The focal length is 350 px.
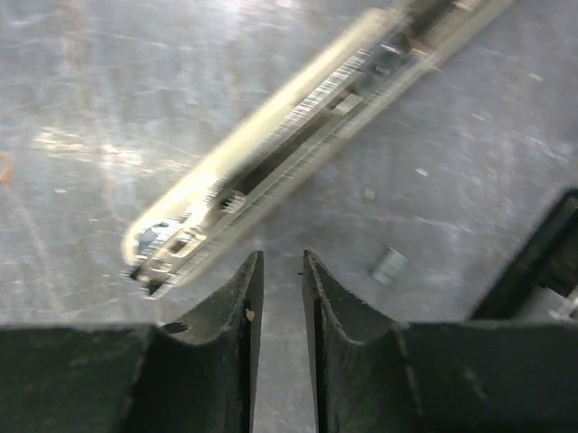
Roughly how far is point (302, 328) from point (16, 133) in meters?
0.157

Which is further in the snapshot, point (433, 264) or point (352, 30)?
point (433, 264)

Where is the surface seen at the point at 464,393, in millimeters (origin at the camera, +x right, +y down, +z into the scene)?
(16, 16, 31)

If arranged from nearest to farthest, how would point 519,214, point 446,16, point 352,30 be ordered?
point 446,16
point 352,30
point 519,214

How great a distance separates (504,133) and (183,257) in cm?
15.1

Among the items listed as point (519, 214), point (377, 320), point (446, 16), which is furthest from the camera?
point (519, 214)

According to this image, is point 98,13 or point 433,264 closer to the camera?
point 98,13

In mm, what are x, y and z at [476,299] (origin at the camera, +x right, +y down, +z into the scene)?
(100, 44, 185)

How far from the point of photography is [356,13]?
0.142 m

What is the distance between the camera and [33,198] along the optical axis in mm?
155

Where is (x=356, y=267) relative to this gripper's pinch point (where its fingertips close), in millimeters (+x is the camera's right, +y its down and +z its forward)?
(36, 7, 25)

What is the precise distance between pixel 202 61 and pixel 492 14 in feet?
0.399

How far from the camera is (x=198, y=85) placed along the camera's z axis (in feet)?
0.478

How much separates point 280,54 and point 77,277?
0.138 metres

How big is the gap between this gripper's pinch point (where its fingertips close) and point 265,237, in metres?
0.021

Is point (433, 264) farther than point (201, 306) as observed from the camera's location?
Yes

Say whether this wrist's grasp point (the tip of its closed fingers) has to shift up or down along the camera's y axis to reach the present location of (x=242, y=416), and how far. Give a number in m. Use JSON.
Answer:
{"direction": "down", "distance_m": 0.036}

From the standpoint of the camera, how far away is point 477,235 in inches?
6.85

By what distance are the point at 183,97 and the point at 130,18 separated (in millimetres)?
35

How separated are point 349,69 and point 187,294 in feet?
0.409

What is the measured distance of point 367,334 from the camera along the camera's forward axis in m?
0.069

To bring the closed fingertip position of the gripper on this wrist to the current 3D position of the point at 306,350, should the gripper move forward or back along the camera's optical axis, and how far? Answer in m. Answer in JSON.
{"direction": "forward", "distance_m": 0.037}

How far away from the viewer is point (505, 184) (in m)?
0.167

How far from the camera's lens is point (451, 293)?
183mm

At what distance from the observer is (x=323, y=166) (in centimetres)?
15.9

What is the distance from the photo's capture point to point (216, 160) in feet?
0.494

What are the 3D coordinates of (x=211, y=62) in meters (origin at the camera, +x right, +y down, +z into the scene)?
(-0.031, -0.063, 0.144)
